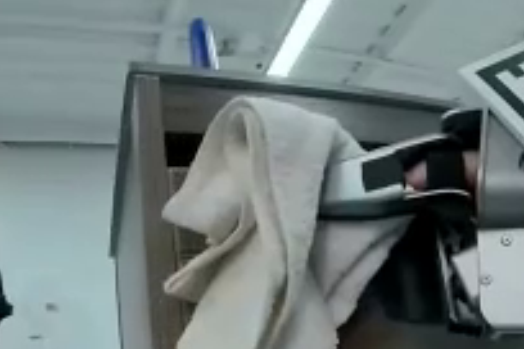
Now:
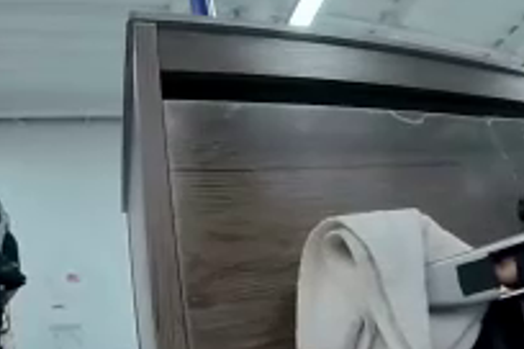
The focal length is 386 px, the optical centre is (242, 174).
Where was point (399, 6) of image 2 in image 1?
[386, 39]
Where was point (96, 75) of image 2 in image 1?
[81, 102]
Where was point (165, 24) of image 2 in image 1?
[168, 77]
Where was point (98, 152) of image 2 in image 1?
[81, 182]
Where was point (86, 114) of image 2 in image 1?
[69, 140]
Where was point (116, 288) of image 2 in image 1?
[97, 320]
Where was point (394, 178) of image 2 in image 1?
hidden
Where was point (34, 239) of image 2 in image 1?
[15, 269]
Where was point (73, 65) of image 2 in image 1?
[58, 90]
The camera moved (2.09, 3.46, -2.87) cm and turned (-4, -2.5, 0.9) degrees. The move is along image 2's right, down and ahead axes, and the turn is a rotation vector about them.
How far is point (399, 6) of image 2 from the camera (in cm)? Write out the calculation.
In image 1: (386, 39)
Lens distortion: too large to triangulate
Estimated depth ≈ 319.9 cm
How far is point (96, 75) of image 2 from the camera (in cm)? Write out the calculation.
In image 1: (81, 102)
Lens distortion: too large to triangulate
Estimated depth ≈ 347.3 cm
